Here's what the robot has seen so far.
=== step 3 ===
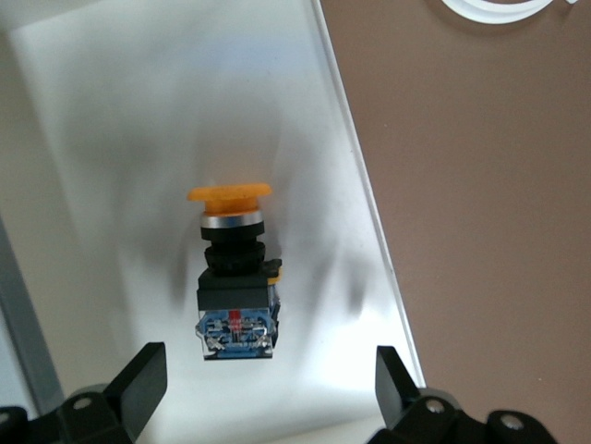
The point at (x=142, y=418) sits 12.8 centimeters from the camera.
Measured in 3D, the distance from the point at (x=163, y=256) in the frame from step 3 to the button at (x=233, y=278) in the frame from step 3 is 5.9 centimeters.
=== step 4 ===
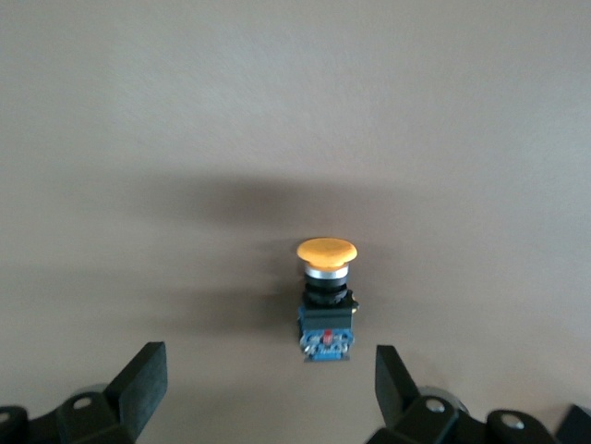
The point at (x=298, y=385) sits 27.7 centimeters from the camera.
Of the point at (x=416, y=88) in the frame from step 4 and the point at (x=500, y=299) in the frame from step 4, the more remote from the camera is the point at (x=500, y=299) in the frame from step 4.
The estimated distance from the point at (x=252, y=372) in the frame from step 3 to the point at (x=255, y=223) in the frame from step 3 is 9.5 centimeters.
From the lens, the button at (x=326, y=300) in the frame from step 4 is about 23.3 centimeters away.
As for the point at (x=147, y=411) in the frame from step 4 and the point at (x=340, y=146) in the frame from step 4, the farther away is the point at (x=340, y=146) in the frame from step 4.
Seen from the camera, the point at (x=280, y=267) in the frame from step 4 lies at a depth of 25.5 centimeters.
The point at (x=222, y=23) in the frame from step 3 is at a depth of 18.9 centimeters.
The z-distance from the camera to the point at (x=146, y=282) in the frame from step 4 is 24.8 centimeters.
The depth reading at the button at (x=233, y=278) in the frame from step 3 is 16.5 centimeters.
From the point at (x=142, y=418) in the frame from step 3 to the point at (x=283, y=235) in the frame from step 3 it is 10.7 centimeters.
